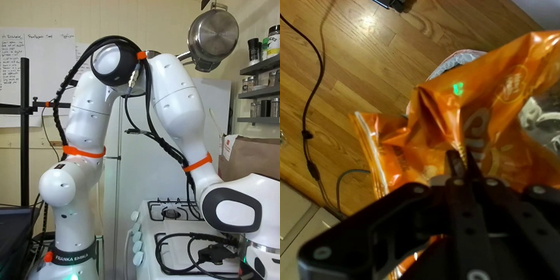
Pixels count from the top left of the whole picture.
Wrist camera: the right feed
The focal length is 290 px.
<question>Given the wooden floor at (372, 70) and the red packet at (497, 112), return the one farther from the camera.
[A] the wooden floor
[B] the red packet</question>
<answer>A</answer>
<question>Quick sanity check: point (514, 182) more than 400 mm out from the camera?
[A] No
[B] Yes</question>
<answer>A</answer>
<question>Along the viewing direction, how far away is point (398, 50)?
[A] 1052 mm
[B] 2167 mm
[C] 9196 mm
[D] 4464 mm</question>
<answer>A</answer>
